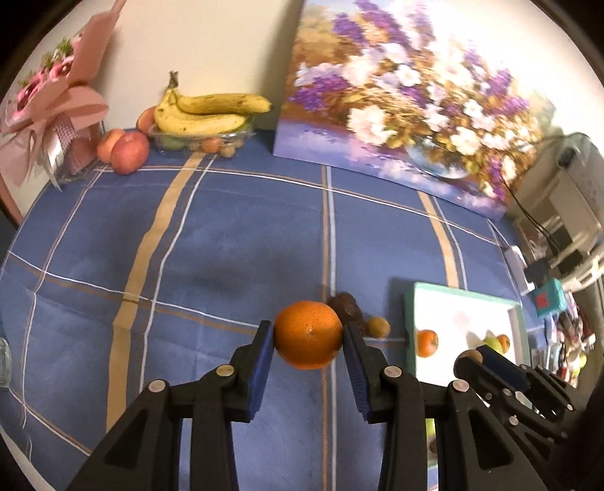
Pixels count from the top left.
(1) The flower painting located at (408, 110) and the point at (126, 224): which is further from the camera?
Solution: The flower painting located at (408, 110)
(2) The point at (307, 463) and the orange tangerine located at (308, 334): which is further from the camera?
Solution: The point at (307, 463)
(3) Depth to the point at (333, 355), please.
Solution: 0.115 metres
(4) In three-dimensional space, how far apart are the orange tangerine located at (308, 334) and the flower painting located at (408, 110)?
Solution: 0.390 metres
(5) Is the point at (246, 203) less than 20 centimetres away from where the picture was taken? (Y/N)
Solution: N
